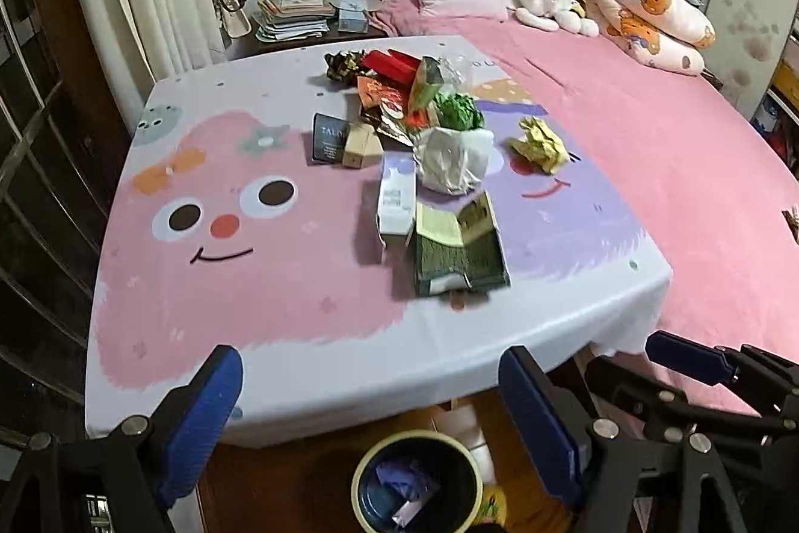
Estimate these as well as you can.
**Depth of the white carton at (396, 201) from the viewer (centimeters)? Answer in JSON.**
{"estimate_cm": 35.6}

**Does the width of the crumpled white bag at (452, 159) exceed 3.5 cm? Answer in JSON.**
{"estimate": true}

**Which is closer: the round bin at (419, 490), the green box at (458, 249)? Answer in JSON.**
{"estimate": "green box"}

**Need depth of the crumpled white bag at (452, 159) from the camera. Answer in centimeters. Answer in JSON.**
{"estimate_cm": 36.9}

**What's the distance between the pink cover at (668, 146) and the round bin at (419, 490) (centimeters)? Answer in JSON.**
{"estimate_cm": 111.6}

